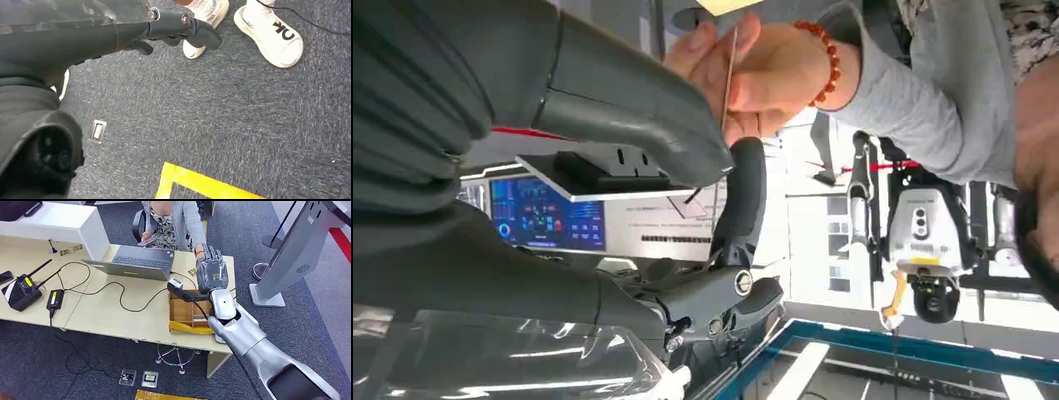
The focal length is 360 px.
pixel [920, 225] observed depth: 1.56 m.
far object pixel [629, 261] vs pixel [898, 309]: Pixel [629, 261].
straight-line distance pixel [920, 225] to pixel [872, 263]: 4.42 m.
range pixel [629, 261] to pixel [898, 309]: 5.50 m.
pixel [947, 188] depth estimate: 1.54 m.
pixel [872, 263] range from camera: 5.58 m.
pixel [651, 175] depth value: 1.18 m.
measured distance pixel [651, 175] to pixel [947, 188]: 1.27 m.
